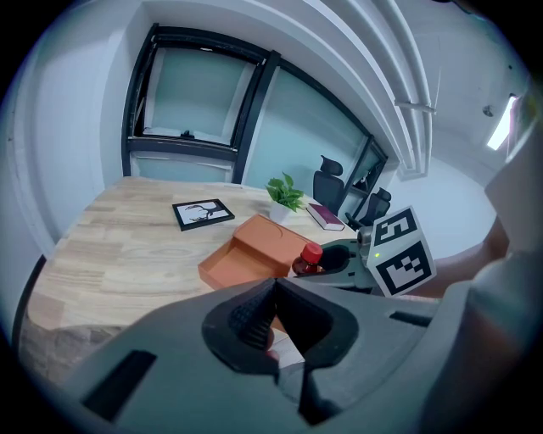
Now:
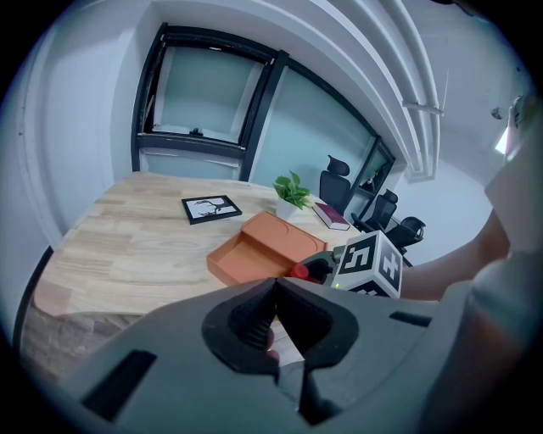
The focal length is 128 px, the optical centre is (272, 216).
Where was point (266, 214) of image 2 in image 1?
[259, 217]
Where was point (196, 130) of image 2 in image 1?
[187, 132]
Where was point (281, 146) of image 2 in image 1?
[273, 147]
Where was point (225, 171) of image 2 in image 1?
[217, 174]
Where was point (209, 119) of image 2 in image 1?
[201, 121]
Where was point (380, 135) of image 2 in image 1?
[372, 134]
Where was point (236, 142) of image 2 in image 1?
[228, 144]
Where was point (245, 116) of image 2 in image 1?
[237, 117]
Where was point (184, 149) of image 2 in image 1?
[175, 152]
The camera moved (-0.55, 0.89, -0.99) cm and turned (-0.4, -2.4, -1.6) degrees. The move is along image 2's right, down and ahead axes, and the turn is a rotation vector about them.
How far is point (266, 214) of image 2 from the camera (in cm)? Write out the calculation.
Same point in image 1: (259, 217)
Lens distortion: small
Without the rotation = (259, 217) rotated by (0.4, 2.4, 1.6) degrees = (264, 216)
Shift in x = 264 − 266 = -2 px, too small to triangulate
Estimated depth ≈ 44.4 cm
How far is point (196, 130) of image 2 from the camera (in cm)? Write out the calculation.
Same point in image 1: (187, 132)
Lens distortion: too large to triangulate
Estimated depth ≈ 87.5 cm
